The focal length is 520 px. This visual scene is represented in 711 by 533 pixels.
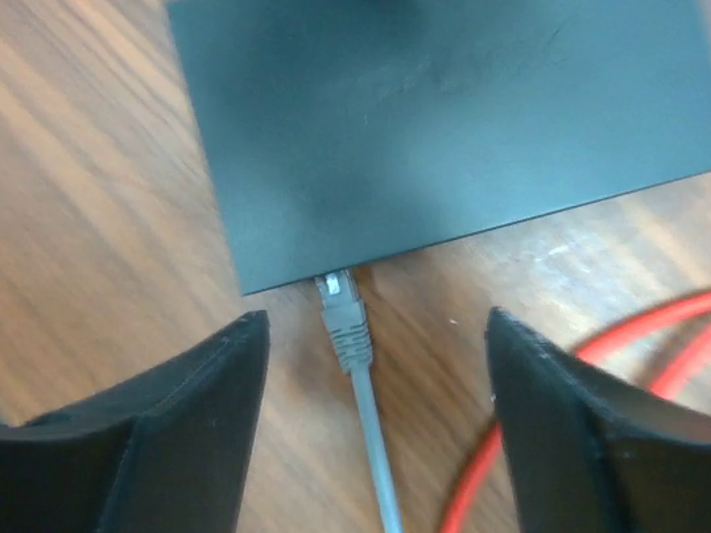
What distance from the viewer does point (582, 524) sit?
3.04 inches

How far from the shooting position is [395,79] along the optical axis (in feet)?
0.516

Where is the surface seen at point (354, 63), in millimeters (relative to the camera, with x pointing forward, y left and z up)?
(159, 0, 62)

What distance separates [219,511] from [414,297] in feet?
0.330

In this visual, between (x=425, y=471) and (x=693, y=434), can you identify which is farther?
(x=425, y=471)

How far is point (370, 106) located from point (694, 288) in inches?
4.98

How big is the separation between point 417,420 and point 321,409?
3.6cm

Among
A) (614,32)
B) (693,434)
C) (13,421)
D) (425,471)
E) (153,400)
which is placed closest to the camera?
(693,434)

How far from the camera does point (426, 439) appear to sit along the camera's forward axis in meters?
0.189

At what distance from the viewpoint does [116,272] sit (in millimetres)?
202

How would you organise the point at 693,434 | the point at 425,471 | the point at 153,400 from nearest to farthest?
1. the point at 693,434
2. the point at 153,400
3. the point at 425,471

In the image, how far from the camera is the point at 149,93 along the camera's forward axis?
19.5cm

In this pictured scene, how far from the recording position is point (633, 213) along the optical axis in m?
0.173

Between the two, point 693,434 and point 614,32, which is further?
point 614,32

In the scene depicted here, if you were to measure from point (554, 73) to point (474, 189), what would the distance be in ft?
0.137

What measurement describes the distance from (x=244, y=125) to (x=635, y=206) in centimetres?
13.3

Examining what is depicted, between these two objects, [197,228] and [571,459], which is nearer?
[571,459]

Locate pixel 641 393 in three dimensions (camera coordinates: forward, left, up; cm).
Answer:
(8.5, -4.8, -2.2)

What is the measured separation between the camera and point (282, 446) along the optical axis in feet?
0.646

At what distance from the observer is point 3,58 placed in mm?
203

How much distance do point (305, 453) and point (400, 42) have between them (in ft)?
0.482

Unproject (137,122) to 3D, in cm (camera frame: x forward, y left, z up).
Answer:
(19.6, 8.1, 5.4)

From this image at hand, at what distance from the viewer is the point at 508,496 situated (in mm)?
186
